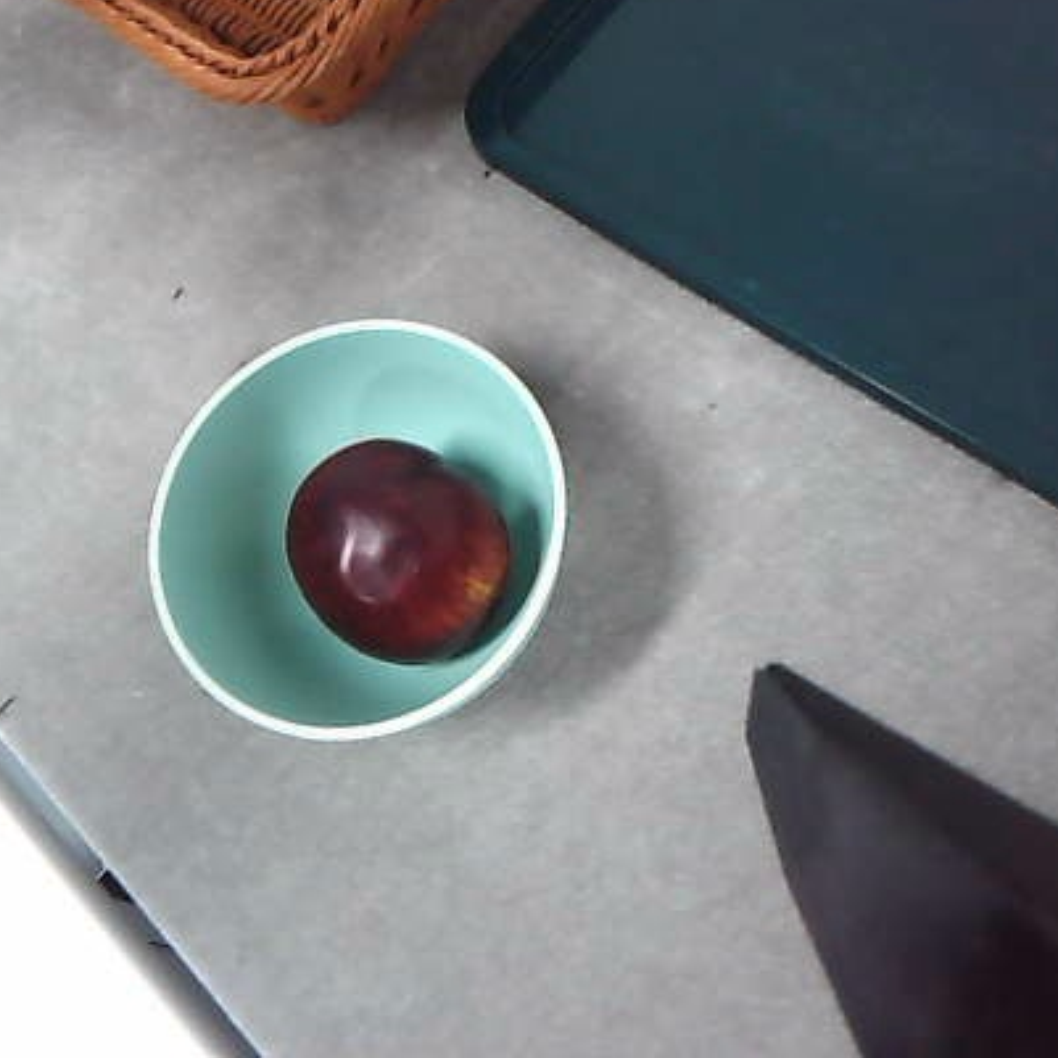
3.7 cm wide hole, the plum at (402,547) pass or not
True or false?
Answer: false
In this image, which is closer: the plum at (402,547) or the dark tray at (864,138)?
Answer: The plum is closer to the camera.
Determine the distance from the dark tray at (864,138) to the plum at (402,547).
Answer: Around 20.2 cm.
